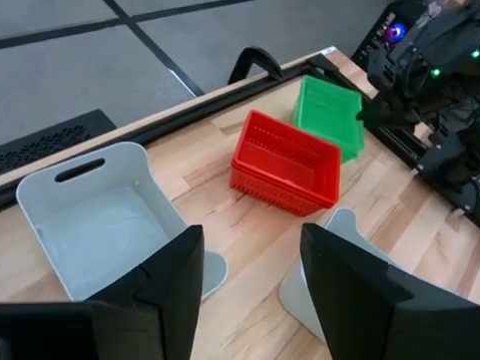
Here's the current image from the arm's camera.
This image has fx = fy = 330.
* **the red basket @ (x=285, y=163) forward offset from the jaw tips along the gripper's pointing direction:** 42.0 cm.
* **tool tip to the grey basket @ (x=104, y=219):** 32.6 cm.
* **the red basket @ (x=285, y=163) lateral position vs fingertips:** Right: 9.2 cm.
